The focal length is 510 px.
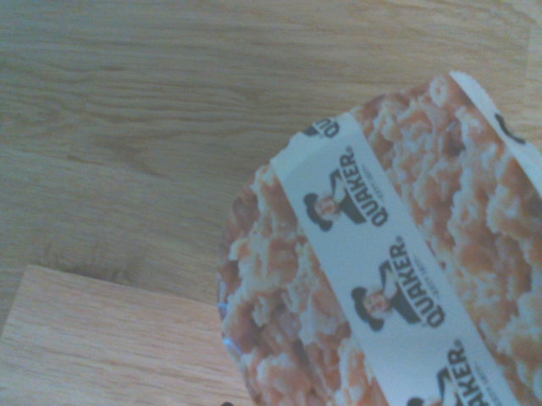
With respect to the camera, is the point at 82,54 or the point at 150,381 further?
the point at 82,54

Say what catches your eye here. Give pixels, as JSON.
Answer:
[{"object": "foil-type lid", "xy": [398, 253]}]

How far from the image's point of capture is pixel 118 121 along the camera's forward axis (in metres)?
0.256

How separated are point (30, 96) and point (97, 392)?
15.1 cm

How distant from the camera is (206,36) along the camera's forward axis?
264mm

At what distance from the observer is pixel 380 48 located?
0.250 m

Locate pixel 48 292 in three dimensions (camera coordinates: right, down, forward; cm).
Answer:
(-10.1, 4.3, 23.5)

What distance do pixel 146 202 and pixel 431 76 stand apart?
0.146 m

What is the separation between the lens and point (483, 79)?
239 mm

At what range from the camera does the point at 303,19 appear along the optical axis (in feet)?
0.854

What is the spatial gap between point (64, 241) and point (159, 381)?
0.258 ft

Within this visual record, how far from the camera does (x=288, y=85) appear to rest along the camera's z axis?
0.823 ft

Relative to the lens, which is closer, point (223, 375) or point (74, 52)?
point (223, 375)

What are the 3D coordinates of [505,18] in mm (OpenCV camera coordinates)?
(111, -86, 247)

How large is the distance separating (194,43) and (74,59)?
0.063m

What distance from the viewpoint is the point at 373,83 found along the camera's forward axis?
24.5cm

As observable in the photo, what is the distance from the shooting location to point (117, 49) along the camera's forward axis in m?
0.268
